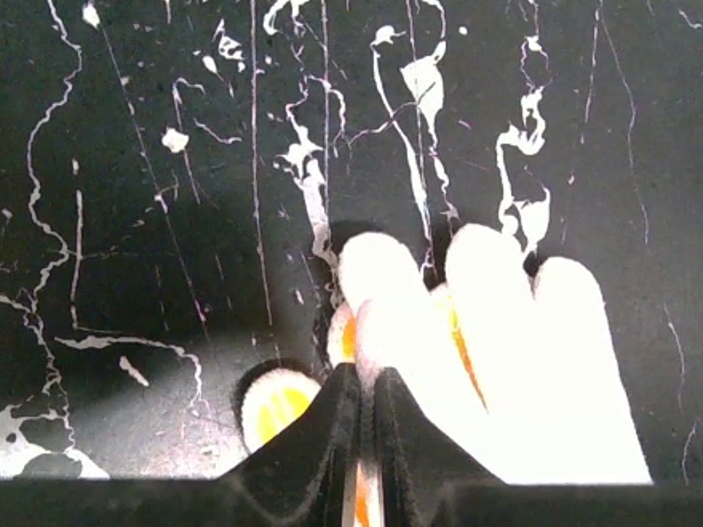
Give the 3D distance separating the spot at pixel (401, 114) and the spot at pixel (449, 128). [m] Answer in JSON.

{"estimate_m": 0.018}

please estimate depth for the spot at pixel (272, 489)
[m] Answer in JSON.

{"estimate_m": 0.075}

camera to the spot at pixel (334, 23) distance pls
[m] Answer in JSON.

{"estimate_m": 0.189}

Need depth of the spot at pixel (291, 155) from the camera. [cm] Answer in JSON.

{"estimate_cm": 18.7}

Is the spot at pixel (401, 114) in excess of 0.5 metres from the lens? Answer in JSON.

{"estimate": false}

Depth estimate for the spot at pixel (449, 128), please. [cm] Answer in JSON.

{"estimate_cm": 20.7}

